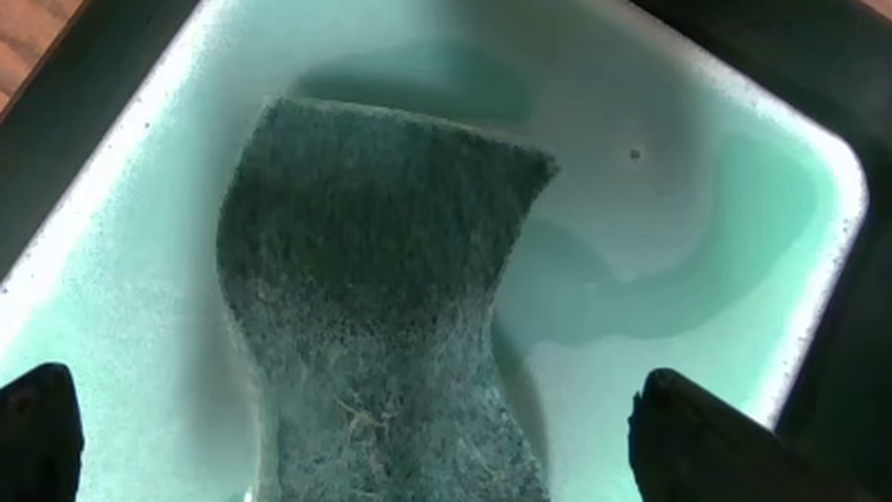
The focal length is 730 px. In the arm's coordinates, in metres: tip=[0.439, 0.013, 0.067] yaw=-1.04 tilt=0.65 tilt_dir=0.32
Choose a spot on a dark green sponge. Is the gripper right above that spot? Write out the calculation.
Dark green sponge: pixel (386, 309)
Where the gripper would land: (319, 369)
Offset right in the picture ≈ 0.012 m
Offset up in the picture ≈ 0.010 m
Picture right, in the arm's axes = (cos(yaw), sin(yaw)) = (cos(-1.04), sin(-1.04)) = (0.506, -0.862)
Picture up, in the arm's axes = (-sin(yaw), cos(yaw)) = (0.862, 0.506)
Move = offset right · picture right + offset up · picture up = 0.012 · (0.506, -0.862) + 0.010 · (0.862, 0.506) = (0.015, -0.005) m
Goal = tip + move = (0.439, 0.013) + (0.015, -0.005) = (0.454, 0.008) m
Length of the move = √(0.015² + (-0.005)²) = 0.016 m
Lined up (within 0.02 m)? 0.016 < 0.02, so yes
